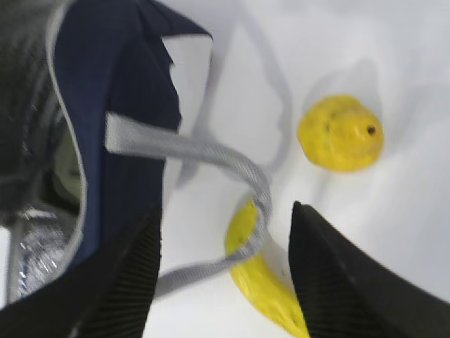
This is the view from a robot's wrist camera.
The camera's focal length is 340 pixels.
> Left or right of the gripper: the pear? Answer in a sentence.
I'd say right.
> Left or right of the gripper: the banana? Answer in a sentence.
I'd say right.
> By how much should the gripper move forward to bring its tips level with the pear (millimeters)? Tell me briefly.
The pear: 153 mm.
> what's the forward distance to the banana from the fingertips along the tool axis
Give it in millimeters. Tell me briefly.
About 135 mm, forward only.
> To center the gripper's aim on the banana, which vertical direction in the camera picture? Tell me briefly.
Down, toward the banana.
